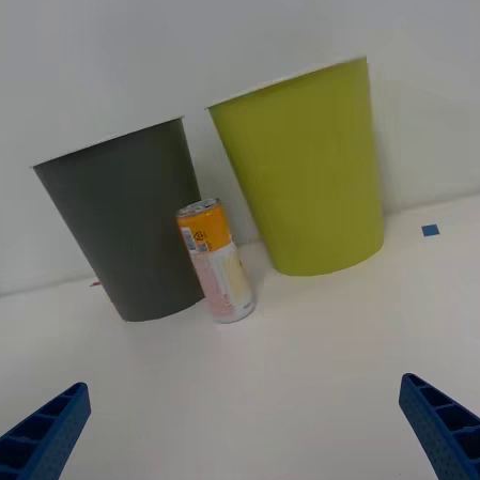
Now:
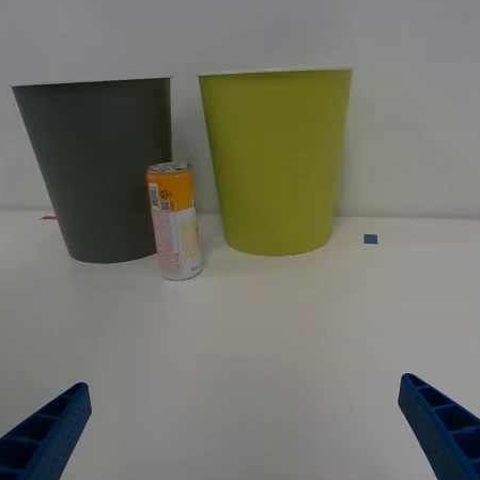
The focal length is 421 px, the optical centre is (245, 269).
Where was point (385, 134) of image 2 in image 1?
[417, 116]
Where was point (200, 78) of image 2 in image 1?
[210, 110]
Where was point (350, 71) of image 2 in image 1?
[364, 58]
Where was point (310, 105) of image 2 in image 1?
[330, 105]
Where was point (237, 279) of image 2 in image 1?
[295, 307]
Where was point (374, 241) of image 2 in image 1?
[434, 231]
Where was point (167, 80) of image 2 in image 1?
[178, 121]
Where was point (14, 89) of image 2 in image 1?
[35, 168]
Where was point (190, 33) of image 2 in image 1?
[192, 70]
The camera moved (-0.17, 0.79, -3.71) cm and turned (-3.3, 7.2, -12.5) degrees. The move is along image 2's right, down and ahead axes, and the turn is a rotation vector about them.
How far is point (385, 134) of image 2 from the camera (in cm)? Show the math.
Same point in image 1: (417, 116)
Lens distortion: small
Without the rotation = (417, 116) rotated by (3.3, -7.2, 12.5) degrees = (391, 131)
Disparity in x = 391 - 385 = 6 px, too small to triangulate
Depth ≈ 63.4 cm
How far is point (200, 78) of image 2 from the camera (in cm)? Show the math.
Same point in image 1: (210, 110)
Lens distortion: small
Without the rotation = (210, 110) rotated by (3.3, -7.2, 12.5) degrees = (194, 70)
Disparity in y = 70 - 78 = -8 px, too small to triangulate
Depth ≈ 50.7 cm
